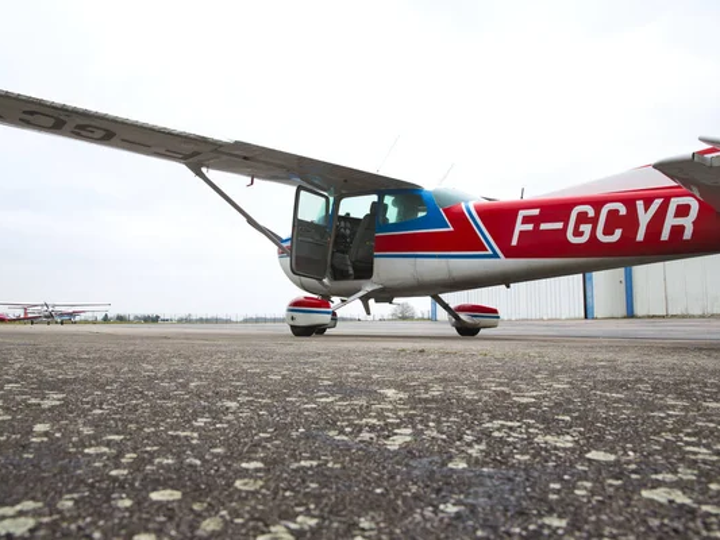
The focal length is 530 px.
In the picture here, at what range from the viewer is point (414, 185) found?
284 inches

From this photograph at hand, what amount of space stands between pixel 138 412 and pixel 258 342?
3.51 m

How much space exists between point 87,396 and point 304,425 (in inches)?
28.0

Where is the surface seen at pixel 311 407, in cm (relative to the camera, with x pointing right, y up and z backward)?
(-12, -34, -131)

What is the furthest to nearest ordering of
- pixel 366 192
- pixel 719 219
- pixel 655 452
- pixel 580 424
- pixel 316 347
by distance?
pixel 366 192 → pixel 719 219 → pixel 316 347 → pixel 580 424 → pixel 655 452

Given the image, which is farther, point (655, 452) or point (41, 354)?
point (41, 354)

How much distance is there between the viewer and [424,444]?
94cm

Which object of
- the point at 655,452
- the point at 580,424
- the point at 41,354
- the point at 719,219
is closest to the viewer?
the point at 655,452

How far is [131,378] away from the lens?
183 centimetres

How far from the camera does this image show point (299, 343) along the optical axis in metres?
4.51

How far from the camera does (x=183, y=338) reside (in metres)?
5.60

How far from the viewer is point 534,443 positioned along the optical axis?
3.12ft

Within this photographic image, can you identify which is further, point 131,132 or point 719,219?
point 131,132

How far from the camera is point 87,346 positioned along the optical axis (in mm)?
3691

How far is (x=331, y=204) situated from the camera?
309 inches

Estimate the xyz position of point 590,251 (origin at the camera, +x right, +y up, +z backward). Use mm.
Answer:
(2404, 190, -5547)

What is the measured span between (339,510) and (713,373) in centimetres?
203

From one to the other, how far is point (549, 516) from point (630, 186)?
208 inches

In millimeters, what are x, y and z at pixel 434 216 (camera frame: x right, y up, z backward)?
(976, 702, -6961)

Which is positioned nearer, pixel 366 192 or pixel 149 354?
pixel 149 354

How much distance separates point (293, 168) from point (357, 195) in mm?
1011

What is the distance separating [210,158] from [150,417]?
629 centimetres

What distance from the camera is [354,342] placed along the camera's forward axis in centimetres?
490
